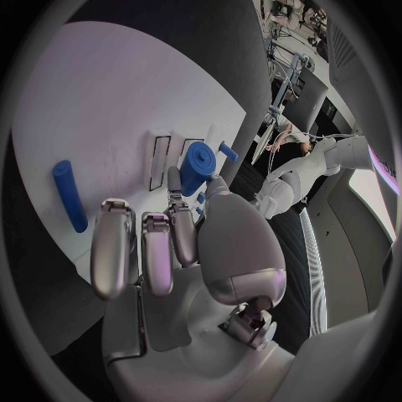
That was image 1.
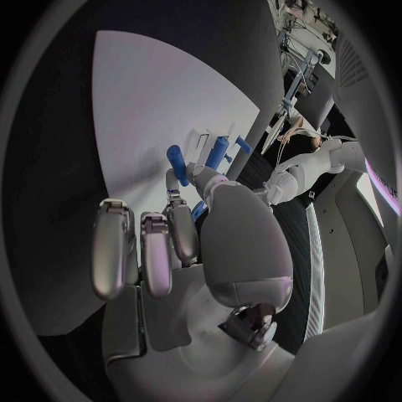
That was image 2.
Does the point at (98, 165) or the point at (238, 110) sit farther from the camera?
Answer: When the point at (98, 165) and the point at (238, 110) are compared by camera distance, the farther is the point at (238, 110).
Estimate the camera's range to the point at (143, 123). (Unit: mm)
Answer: The distance from the camera to the point at (143, 123) is 84 millimeters.
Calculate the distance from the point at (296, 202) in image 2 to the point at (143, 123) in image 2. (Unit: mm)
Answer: The distance from the point at (296, 202) in image 2 to the point at (143, 123) in image 2 is 3170 millimeters.
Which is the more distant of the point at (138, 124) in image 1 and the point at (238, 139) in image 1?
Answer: Given the point at (138, 124) in image 1 and the point at (238, 139) in image 1, the farther one from the lens is the point at (238, 139) in image 1.
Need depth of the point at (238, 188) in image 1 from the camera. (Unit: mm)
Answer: The camera's distance to the point at (238, 188) in image 1 comes out to 1507 millimeters.
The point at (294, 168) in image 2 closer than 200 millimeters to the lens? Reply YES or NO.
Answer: NO
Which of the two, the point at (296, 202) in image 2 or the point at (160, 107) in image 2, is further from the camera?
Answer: In terms of distance to the camera, between the point at (296, 202) in image 2 and the point at (160, 107) in image 2 the larger belongs to the point at (296, 202) in image 2.
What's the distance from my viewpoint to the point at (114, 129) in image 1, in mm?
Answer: The z-distance from the camera to the point at (114, 129) in image 1 is 68 millimeters.
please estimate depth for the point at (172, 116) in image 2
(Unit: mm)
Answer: The distance from the camera to the point at (172, 116) in image 2 is 103 millimeters.
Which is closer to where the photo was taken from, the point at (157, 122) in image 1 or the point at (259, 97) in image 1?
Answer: The nearer to the camera, of the point at (157, 122) in image 1 and the point at (259, 97) in image 1, is the point at (157, 122) in image 1.
